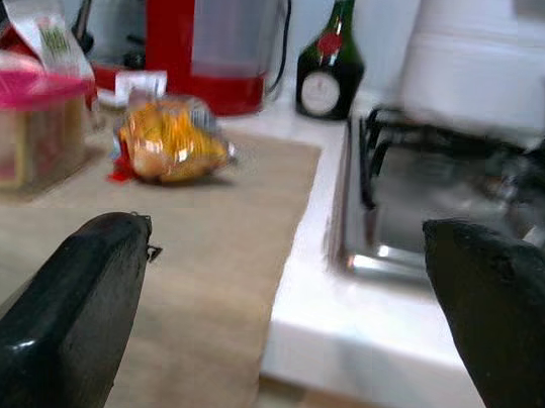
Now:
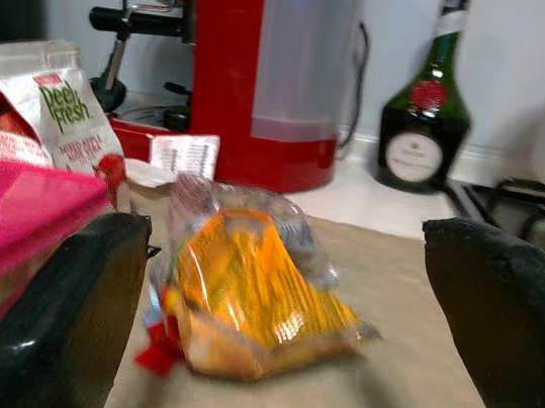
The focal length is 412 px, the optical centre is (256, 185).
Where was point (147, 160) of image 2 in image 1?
[112, 90]
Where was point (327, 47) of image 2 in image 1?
[247, 6]
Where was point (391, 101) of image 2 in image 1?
[304, 50]
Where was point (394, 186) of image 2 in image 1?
[308, 117]
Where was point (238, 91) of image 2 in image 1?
[180, 38]
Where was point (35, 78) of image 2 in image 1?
[35, 20]
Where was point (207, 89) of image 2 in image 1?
[158, 36]
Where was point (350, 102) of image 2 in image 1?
[278, 52]
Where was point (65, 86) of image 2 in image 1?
[54, 27]
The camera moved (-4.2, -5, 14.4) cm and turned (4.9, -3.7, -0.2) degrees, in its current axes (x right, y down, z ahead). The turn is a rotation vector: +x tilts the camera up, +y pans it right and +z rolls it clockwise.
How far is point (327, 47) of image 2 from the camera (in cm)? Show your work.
Match in image 1: (247, 6)
Lens distortion: small
Corrected for the turn = (247, 6) rotated by (-4.9, 3.7, 0.2) degrees = (274, 46)
Disparity in x = 274 - 327 = -53 px
Pixels from centre = 274 - 256 = 18 px
Depth = (focal length * move right - pixels from centre * move ahead) / disparity = (412 * (-4.2) - 18 * 14.4) / (-53) = (-1730.4 - 259.2) / (-53) = -1989.6 / (-53) = 37.5 cm
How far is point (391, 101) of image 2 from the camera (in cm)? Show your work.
Match in image 1: (304, 50)
Lens distortion: small
Corrected for the turn = (304, 50) rotated by (-4.9, 3.7, 0.2) degrees = (330, 87)
Disparity in x = 330 - 391 = -61 px
Pixels from centre = 330 - 256 = 74 px
Depth = (focal length * move right - pixels from centre * move ahead) / disparity = (412 * (-4.2) - 74 * 14.4) / (-61) = (-1730.4 - 1065.6) / (-61) = -2796 / (-61) = 45.8 cm
